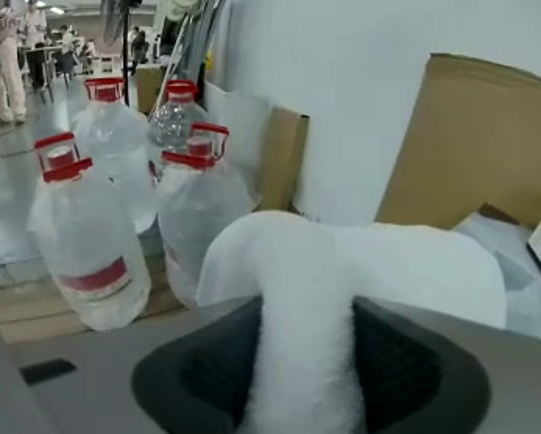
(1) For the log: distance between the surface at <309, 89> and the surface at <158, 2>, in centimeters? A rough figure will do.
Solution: 595 cm
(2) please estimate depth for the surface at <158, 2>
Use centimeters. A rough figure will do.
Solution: 380 cm
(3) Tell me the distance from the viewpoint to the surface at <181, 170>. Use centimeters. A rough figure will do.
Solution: 54 cm
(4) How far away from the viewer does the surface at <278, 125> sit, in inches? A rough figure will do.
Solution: 30 in
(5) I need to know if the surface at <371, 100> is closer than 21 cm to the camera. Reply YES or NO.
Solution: NO
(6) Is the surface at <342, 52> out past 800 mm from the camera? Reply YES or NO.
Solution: NO
